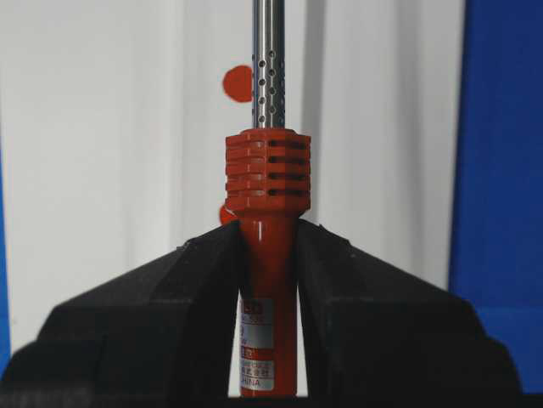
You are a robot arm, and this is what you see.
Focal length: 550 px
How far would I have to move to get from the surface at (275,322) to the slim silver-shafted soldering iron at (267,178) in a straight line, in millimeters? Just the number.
39
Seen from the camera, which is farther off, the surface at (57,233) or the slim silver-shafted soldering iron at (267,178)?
surface at (57,233)
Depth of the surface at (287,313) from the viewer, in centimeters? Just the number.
15.0
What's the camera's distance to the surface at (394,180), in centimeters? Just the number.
27.9
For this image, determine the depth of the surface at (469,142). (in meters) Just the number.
0.285
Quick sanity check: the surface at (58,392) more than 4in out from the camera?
No
